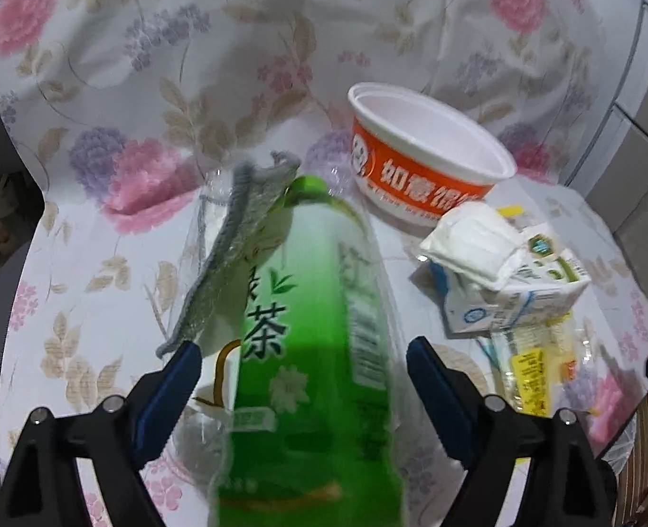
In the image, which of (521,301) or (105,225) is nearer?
(521,301)

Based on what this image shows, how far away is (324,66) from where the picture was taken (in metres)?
0.215

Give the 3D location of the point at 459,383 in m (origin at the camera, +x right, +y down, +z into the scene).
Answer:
(0.044, 0.038, 0.082)

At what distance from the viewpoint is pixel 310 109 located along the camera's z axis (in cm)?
24.8

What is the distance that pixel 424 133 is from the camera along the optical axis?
9.89 inches

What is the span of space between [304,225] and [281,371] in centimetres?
6.3

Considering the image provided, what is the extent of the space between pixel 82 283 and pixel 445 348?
294mm

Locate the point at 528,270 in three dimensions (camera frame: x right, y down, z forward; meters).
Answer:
(0.132, 0.004, 0.155)

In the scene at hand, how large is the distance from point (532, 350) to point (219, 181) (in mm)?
289

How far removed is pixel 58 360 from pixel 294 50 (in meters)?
0.318

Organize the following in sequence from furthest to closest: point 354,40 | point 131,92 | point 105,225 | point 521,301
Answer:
point 105,225 > point 354,40 > point 131,92 > point 521,301

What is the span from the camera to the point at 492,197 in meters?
0.286

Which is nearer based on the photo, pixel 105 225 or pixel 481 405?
pixel 481 405

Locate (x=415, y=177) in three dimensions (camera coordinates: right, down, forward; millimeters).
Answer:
(59, -55, 177)

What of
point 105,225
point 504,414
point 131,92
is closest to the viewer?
point 504,414

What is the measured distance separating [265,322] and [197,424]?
9.4 centimetres

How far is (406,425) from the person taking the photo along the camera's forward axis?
14.3cm

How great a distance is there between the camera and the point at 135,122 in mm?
195

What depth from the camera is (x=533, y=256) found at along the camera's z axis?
0.559ft

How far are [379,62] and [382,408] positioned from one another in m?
0.267

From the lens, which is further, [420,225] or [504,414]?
[420,225]

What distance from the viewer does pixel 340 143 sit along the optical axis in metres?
0.282

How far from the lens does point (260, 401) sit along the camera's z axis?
0.084 m
